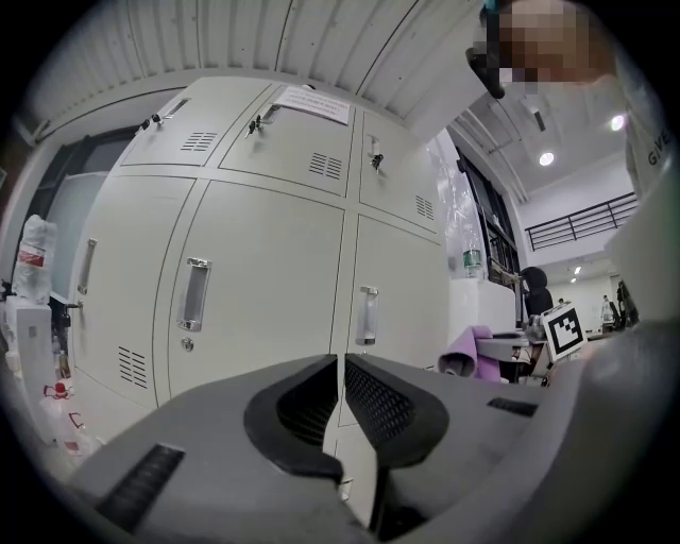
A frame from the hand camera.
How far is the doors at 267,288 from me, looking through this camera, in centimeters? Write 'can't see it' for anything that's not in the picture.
23.6cm

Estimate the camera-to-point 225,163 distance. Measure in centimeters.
23.8cm

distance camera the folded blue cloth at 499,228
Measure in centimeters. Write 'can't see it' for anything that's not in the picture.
can't see it

